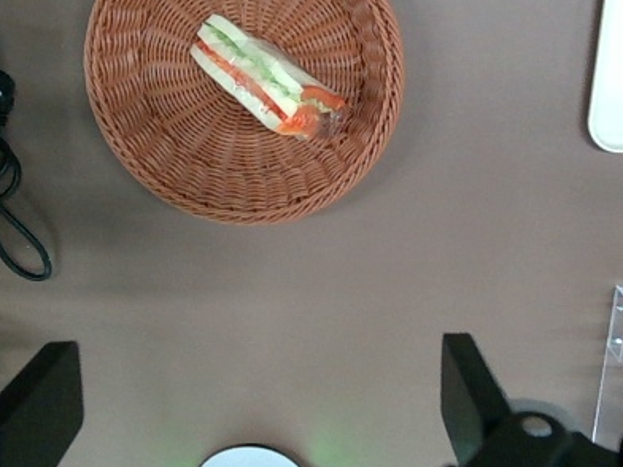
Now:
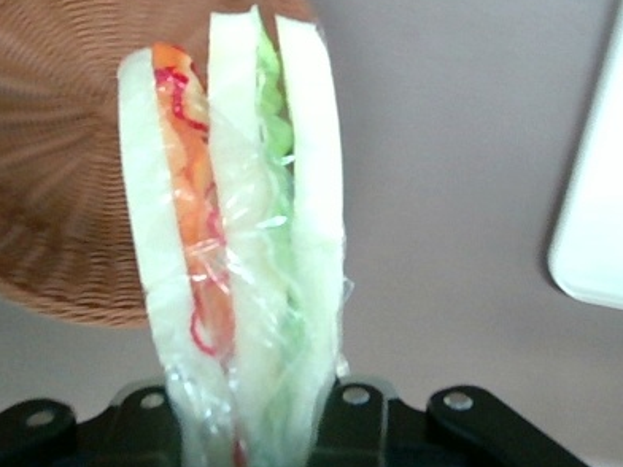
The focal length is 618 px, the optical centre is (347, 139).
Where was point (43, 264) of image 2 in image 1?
[215, 188]
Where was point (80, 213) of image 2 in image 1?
[231, 149]
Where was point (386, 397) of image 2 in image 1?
on the gripper
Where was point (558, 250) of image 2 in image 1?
[595, 117]
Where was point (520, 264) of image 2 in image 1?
[566, 134]
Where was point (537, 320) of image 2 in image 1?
[588, 176]
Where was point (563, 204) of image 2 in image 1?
[592, 81]
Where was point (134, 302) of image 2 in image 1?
[282, 203]
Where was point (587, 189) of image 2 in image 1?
[610, 66]
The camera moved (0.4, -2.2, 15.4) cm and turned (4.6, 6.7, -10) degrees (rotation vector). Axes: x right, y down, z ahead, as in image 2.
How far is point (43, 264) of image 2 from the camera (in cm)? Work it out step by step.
Same point in image 1: (215, 188)
Lens distortion: small
With the camera's turn undone = (215, 188) rotated by (-4.6, -6.7, 10) degrees = (125, 209)
Parallax in x = 125 - 43 = 82 px
Pixels from centre = 125 - 347 = -222 px
Depth = (focal length · move right - pixels from centre · move ahead) / parallax = (618 · 0.4 - (-222) · 15.4) / 82 = (247.2 - (-3418.8)) / 82 = 3666 / 82 = 44.7 cm
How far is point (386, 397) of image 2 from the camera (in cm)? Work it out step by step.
Same point in image 1: it moves with the camera, so can't triangulate
Estimated depth ≈ 11.6 cm
